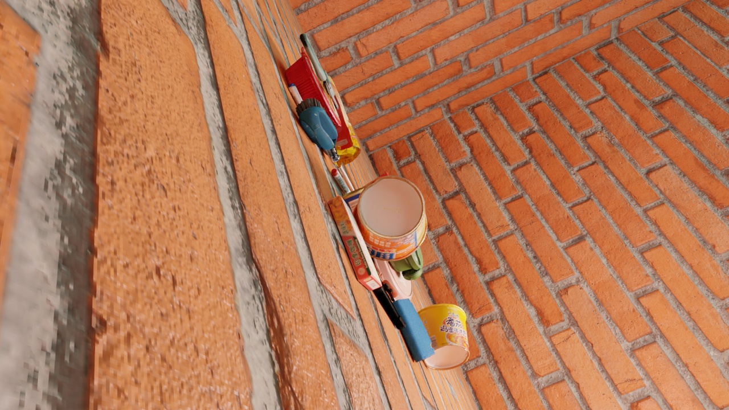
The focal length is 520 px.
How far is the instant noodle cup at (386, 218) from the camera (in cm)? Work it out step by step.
Edge pixels: (390, 175), (390, 261)
Actual span across the line of sight ~ 16.0 cm
Span in the image = 261 - 175 = 86 px
Depth = focal length * actual span / span in the image = 520 * 16.0 / 86 = 96.7 cm
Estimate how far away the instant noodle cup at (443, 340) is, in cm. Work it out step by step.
Edge pixels: (443, 303), (443, 370)
Actual span across the line of sight ~ 15.9 cm
Span in the image = 370 - 303 = 67 px
Depth = focal length * actual span / span in the image = 520 * 15.9 / 67 = 123.4 cm
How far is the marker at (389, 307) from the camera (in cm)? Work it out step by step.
Edge pixels: (378, 287), (400, 330)
Actual span across the line of sight ~ 9.1 cm
Span in the image = sqrt((400 - 378)**2 + (330 - 287)**2) = 48 px
Depth = focal length * actual span / span in the image = 520 * 9.1 / 48 = 98.6 cm
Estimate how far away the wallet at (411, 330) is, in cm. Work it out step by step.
Edge pixels: (399, 299), (425, 359)
Actual span across the line of sight ~ 13.7 cm
Span in the image = sqrt((425 - 399)**2 + (359 - 299)**2) = 65 px
Depth = focal length * actual span / span in the image = 520 * 13.7 / 65 = 109.6 cm
